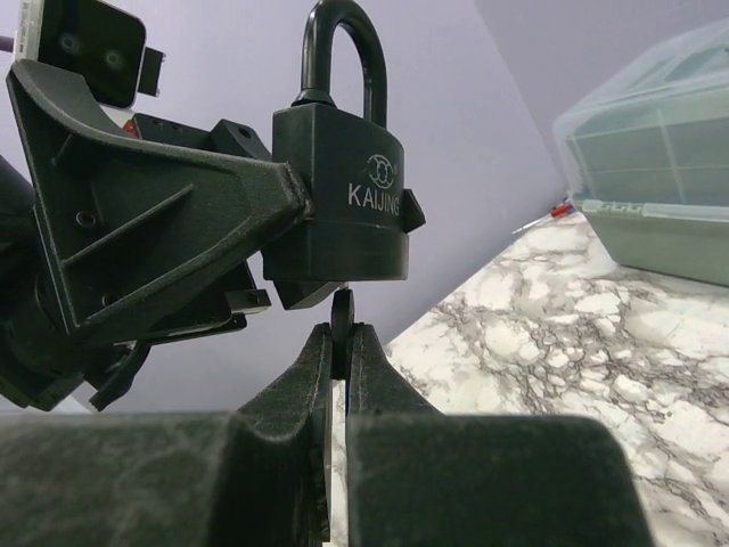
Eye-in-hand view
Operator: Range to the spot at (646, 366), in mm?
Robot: 433 mm
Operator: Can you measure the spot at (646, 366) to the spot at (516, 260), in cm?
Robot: 33.8 cm
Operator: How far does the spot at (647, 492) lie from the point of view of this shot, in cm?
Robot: 34.1 cm
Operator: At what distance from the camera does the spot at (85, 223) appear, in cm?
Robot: 14.3 cm
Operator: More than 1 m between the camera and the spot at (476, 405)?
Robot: no
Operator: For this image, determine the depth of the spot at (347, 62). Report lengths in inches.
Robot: 28.3 in
